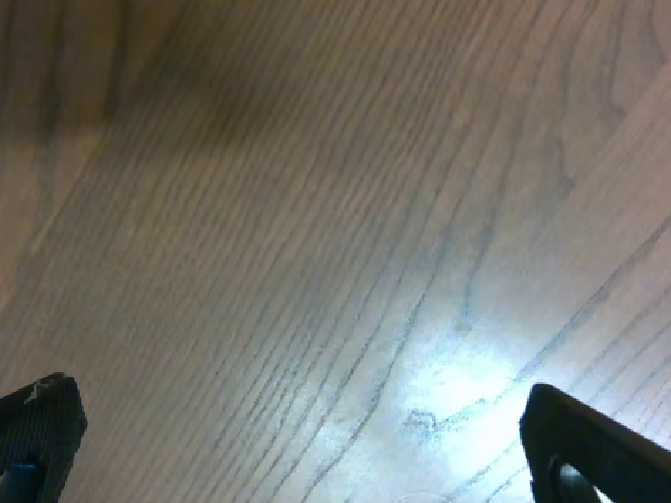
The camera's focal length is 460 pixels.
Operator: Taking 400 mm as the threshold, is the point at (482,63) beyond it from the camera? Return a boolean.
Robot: False
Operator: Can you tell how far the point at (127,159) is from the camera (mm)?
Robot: The camera depth at the point at (127,159) is 179 mm.
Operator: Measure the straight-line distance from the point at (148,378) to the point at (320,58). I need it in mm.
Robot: The point at (320,58) lies at a distance from the point at (148,378) of about 154 mm.
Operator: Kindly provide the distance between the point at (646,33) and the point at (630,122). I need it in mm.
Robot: The 3D distance between the point at (646,33) and the point at (630,122) comes to 36 mm.
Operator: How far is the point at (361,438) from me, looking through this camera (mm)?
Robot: Relative to the camera, the point at (361,438) sits at a depth of 216 mm.
